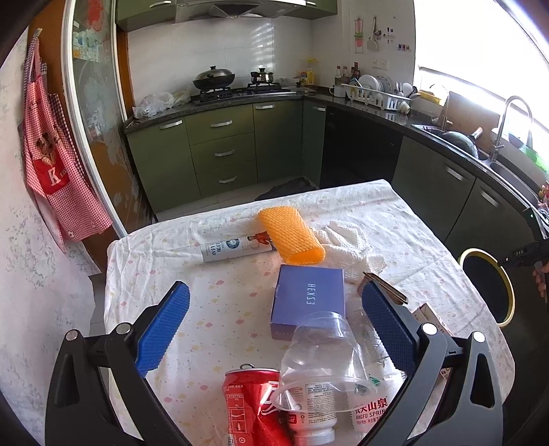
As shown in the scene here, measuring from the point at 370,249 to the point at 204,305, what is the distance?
0.256 metres

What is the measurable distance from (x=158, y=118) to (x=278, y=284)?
1312 mm

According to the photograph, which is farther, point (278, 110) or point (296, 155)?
point (296, 155)

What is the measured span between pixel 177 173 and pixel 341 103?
116.8 cm

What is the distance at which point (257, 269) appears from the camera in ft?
1.001

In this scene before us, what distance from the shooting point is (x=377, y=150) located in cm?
94.9

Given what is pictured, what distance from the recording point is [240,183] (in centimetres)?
159.8

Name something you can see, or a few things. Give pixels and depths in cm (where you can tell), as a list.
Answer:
- brown packet [384,288]
- white tube [233,247]: 30.4 cm
- orange mesh sleeve [292,236]
- red can [247,398]: 12.6 cm
- table [154,260]: 30.6 cm
- water bottle [371,401]

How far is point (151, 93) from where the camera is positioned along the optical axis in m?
1.268

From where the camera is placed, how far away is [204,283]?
0.937ft

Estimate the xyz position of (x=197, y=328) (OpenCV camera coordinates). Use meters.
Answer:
(-0.095, 0.130, 0.233)

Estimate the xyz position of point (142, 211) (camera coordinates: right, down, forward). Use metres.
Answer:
(-0.873, -0.100, 1.236)

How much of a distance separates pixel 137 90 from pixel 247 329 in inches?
74.58

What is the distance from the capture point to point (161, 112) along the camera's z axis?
1.196m

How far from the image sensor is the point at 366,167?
107.0cm

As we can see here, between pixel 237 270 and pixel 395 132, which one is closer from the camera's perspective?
pixel 237 270

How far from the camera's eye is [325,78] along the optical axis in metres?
1.569

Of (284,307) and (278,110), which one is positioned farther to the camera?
(278,110)
